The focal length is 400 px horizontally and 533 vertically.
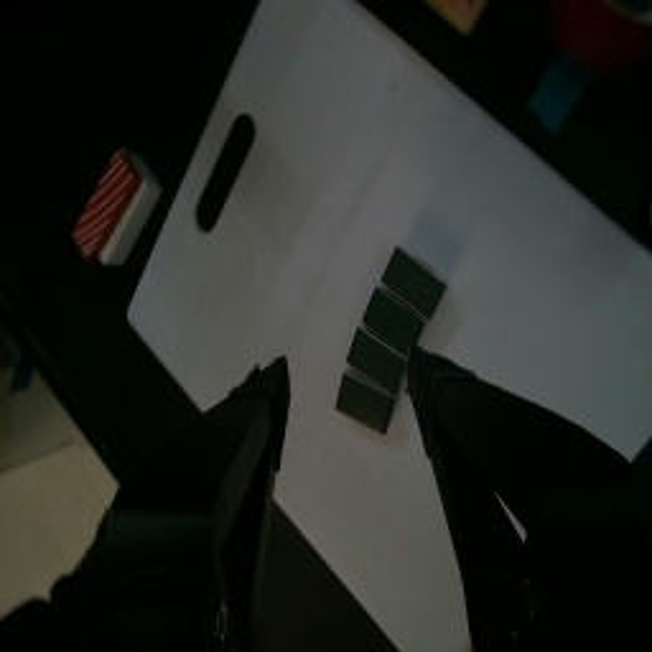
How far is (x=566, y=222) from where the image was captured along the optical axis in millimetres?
241

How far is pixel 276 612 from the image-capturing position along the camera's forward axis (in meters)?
0.312

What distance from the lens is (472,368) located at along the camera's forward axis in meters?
0.263

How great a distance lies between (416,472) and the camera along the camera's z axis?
27.4 centimetres

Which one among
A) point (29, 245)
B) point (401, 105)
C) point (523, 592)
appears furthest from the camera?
point (29, 245)

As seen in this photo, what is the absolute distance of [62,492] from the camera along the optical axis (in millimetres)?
384

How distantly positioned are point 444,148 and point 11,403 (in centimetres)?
43.7

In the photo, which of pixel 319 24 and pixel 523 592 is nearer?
pixel 523 592

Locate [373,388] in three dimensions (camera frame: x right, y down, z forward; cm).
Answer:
(2.9, 3.0, 26.0)

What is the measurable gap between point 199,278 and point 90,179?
12.9 cm

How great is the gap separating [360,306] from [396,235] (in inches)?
1.73

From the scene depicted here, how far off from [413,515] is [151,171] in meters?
0.286

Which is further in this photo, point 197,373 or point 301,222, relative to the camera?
point 197,373

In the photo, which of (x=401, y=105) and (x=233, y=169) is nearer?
(x=401, y=105)

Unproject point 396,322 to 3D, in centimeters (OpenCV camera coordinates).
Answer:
(4.2, -0.2, 25.1)

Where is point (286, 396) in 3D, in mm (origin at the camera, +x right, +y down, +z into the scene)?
(-15, 18, 141)

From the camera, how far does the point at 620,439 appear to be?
239 mm

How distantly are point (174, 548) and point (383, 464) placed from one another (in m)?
0.225

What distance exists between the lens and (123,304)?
0.340 metres

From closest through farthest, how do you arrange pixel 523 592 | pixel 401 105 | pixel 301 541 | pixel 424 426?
pixel 523 592 < pixel 424 426 < pixel 401 105 < pixel 301 541

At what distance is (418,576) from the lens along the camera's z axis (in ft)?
0.908

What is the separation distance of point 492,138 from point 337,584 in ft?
0.841

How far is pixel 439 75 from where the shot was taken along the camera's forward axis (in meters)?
0.257
